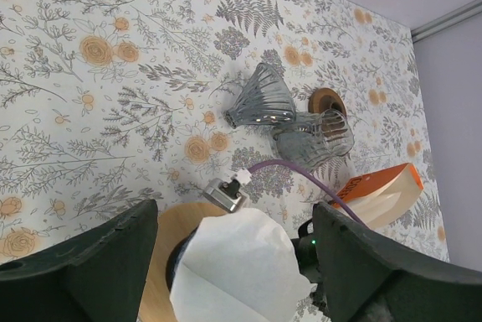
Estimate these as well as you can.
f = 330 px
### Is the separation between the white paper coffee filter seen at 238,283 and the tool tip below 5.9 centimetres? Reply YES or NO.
NO

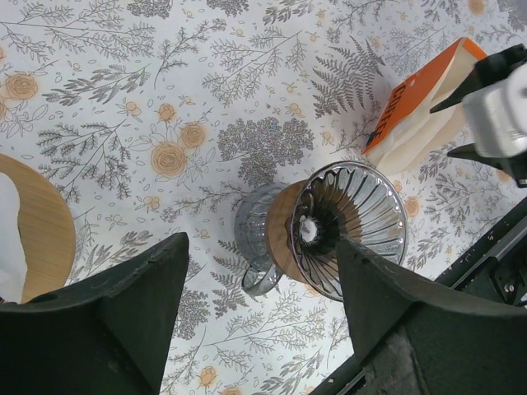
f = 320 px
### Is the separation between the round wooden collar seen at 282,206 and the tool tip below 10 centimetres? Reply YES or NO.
NO

